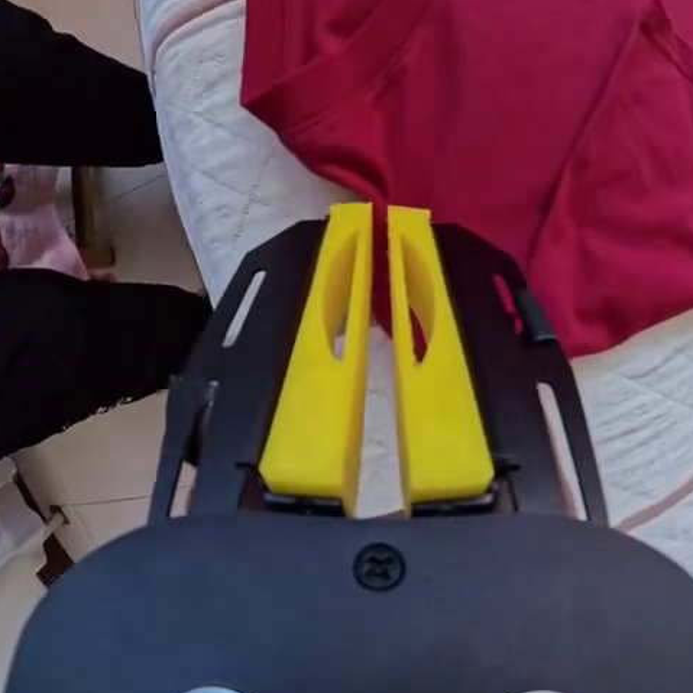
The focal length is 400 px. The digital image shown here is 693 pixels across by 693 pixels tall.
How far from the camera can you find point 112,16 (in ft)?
2.145

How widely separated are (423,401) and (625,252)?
15.3cm

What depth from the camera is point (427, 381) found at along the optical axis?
0.078 metres

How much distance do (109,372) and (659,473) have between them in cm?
44.1

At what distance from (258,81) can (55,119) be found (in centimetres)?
31.2

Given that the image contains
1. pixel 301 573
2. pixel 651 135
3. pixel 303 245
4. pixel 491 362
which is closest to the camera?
pixel 301 573

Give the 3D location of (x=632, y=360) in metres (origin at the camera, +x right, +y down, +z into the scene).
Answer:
(0.148, 0.014, 0.179)

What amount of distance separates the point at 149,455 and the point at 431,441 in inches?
39.51

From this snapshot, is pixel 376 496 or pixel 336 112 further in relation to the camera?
pixel 376 496

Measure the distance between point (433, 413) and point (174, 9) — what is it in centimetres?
23.8

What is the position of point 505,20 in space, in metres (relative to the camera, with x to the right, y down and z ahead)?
(0.073, -0.149, 0.137)

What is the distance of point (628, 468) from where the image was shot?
196 millimetres

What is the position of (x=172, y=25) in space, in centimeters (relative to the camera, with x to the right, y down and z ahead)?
(-10.1, -16.6, 16.3)

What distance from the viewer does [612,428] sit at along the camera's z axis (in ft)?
0.623

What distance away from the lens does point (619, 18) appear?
12.8cm

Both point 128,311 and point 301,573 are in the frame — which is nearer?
point 301,573

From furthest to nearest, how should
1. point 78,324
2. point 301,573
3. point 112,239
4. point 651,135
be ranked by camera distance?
point 112,239, point 78,324, point 651,135, point 301,573

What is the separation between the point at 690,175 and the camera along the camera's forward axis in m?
0.146

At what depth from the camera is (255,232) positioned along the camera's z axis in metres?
0.190

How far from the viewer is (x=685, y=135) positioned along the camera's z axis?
0.141 metres

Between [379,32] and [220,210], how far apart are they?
11.5 cm

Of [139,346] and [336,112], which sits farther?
[139,346]

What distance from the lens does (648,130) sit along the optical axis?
0.143 meters
